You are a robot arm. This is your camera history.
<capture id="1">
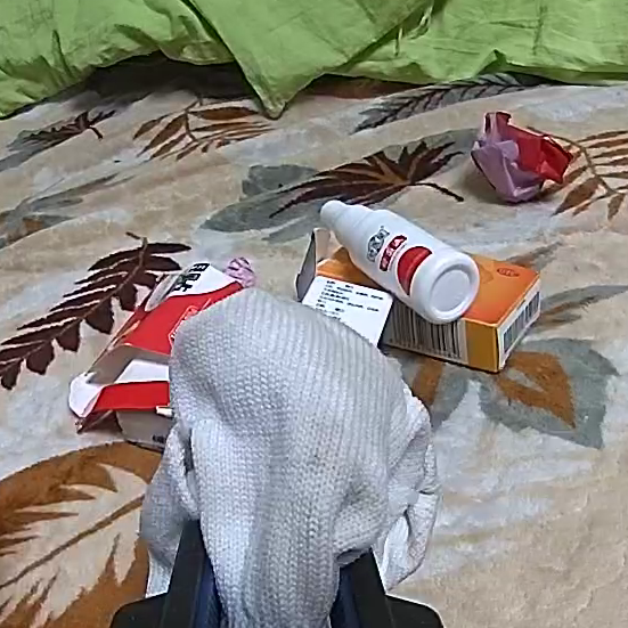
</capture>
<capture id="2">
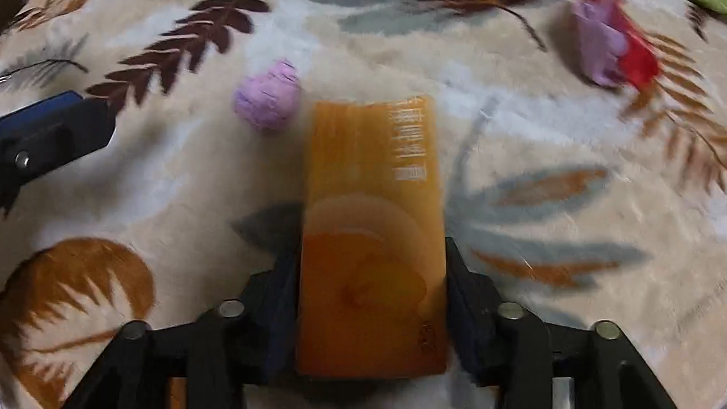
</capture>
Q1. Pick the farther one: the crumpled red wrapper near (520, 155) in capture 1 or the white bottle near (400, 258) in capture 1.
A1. The crumpled red wrapper

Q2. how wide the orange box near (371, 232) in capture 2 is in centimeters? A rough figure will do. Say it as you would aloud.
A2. Four centimetres

